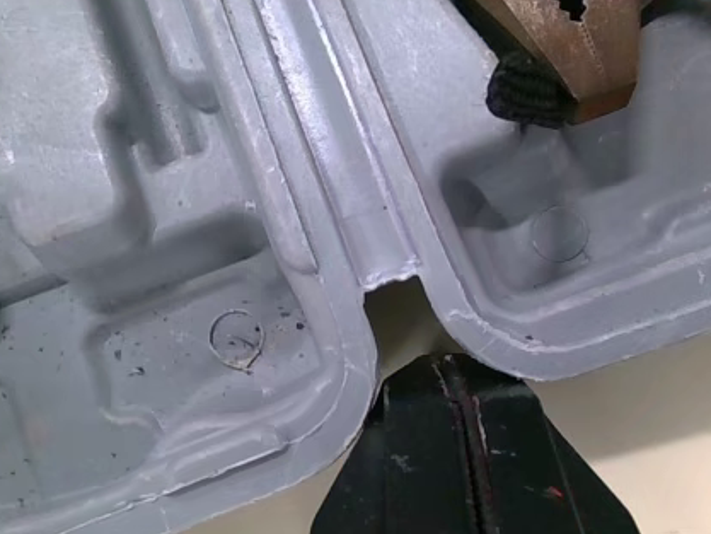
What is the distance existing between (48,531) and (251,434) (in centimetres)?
3.1

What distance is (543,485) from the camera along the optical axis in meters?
0.064

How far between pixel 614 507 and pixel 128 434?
0.069 m

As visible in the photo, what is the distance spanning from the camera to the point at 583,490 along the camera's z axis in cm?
6.4

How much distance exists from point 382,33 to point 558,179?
0.033 meters

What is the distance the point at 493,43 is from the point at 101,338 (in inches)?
2.81

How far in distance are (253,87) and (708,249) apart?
2.40 inches

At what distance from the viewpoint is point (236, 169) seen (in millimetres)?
93

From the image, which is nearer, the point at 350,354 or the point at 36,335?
the point at 350,354

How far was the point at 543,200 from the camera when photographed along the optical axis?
9.9cm

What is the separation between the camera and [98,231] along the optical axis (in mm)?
90

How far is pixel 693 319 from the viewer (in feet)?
0.249

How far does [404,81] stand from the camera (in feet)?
0.290

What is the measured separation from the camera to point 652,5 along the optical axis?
98 millimetres

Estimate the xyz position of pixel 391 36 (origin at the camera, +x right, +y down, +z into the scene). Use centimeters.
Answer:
(0.5, -3.0, 9.0)

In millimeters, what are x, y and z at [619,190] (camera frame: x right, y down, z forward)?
(38, -11, 96)

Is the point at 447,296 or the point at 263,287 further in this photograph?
the point at 263,287

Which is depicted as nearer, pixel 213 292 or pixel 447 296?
pixel 447 296

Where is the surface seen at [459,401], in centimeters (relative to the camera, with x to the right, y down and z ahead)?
(1.2, 1.6, 7.8)

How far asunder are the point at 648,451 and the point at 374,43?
0.071 meters

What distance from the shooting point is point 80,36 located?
0.095 meters
